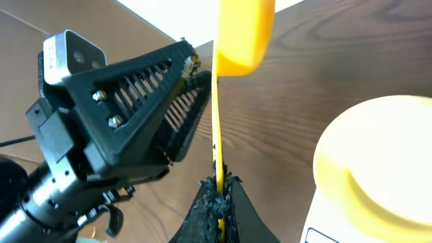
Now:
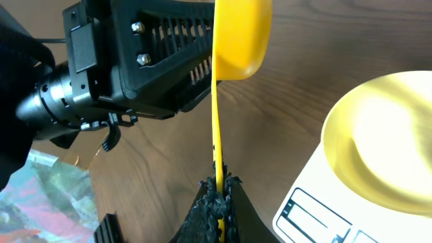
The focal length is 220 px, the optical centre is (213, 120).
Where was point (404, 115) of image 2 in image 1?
[387, 136]
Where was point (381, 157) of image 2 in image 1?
[379, 182]
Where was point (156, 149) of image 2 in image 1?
[168, 206]
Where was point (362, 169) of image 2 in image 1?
[364, 197]
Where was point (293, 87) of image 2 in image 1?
[283, 122]
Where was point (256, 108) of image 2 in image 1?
[254, 148]
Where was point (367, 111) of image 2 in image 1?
[351, 139]
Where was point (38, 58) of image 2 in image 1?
moved
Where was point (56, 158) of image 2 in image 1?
hidden
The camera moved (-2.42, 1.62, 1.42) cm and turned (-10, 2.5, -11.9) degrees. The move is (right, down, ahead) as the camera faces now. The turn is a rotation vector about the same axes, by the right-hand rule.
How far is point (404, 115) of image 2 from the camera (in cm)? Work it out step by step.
Match in image 1: (387, 136)
Lens distortion: small
Corrected for the turn = (387, 136) rotated by (10, -2.5, 11.9) degrees = (367, 131)
Shift in x = 367 - 404 = -37 px
Pixels from centre = 367 - 213 = 154 px
Depth = (focal length × move right - pixels from centre × move ahead) / shift = (220 × (-2.42) - 154 × 1.42) / (-37) = (-532.4 - 218.68) / (-37) = -751.08 / (-37) = 20.3 cm
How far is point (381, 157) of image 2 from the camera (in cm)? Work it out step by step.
Match in image 1: (379, 182)
Lens distortion: small
Corrected for the turn = (379, 182) rotated by (10, -2.5, 11.9) degrees = (346, 170)
Shift in x = 346 - 381 = -35 px
Pixels from centre = 346 - 213 = 133 px
Depth = (focal length × move right - pixels from centre × move ahead) / shift = (220 × (-2.42) - 133 × 1.42) / (-35) = (-532.4 - 188.86) / (-35) = -721.26 / (-35) = 20.6 cm
